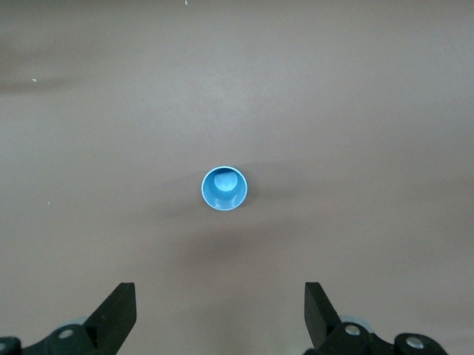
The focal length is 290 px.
How wide is the blue cup, for grasping purposes?
I'd put it at 87 millimetres.
